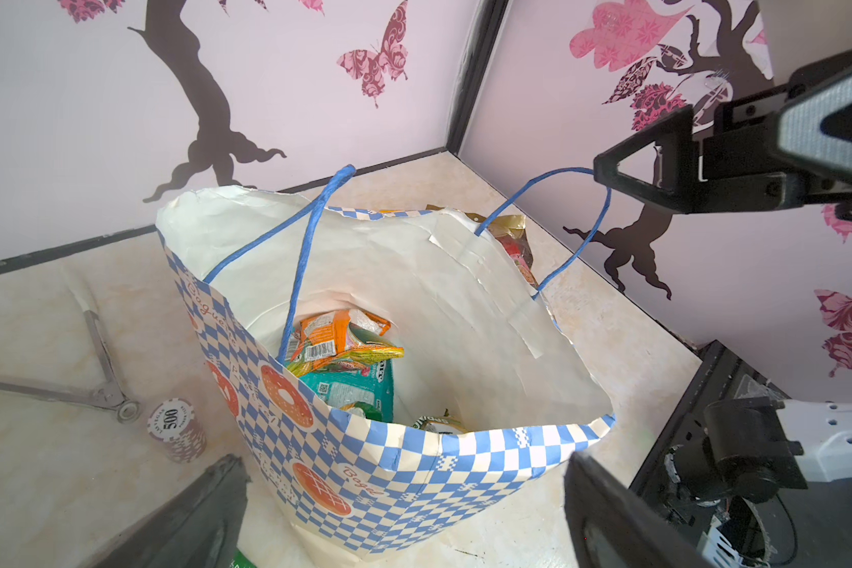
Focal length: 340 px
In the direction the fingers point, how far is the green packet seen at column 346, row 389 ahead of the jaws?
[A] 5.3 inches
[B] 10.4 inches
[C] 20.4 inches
B
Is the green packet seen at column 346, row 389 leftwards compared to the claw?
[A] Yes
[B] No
A
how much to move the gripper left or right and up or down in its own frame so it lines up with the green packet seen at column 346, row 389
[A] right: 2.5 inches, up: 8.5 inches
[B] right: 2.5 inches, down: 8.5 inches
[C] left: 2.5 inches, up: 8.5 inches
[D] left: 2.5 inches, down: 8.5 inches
D
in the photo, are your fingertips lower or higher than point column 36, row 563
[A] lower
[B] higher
B
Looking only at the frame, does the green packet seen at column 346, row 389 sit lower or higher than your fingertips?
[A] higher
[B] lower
A
